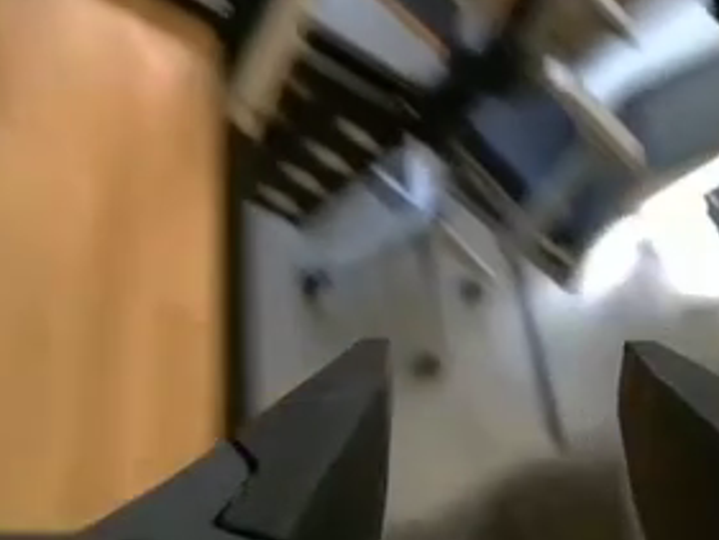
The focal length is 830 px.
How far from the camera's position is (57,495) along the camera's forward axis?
0.459 meters

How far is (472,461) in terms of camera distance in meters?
2.056

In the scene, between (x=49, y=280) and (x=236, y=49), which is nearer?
(x=49, y=280)

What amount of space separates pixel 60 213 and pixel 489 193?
1303 millimetres

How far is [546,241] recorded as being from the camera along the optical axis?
175.6 centimetres

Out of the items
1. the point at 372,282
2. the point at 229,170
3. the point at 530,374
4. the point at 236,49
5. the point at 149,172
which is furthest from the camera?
the point at 530,374

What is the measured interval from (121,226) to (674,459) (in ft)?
1.735

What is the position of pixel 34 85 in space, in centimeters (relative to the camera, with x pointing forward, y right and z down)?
(58.3, -22.3, -12.8)

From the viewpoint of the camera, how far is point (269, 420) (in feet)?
0.264

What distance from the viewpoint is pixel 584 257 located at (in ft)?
5.773

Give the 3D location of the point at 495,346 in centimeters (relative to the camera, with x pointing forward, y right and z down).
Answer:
(237.4, 39.3, 21.9)

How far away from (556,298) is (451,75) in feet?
6.535

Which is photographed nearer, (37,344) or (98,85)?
(37,344)

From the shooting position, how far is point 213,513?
6.3 cm

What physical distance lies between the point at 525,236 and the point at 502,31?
3.123 feet

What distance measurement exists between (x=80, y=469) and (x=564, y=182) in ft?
4.535

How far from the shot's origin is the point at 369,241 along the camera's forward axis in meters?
2.072

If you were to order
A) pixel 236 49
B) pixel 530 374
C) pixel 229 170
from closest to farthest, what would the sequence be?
pixel 229 170 → pixel 236 49 → pixel 530 374

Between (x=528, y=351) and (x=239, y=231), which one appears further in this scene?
(x=528, y=351)

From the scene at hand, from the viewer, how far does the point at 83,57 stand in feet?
2.053

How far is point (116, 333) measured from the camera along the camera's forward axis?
1.751 ft

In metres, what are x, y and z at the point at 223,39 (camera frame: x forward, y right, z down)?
(0.758, -0.122, -0.211)

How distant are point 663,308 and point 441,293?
1424mm
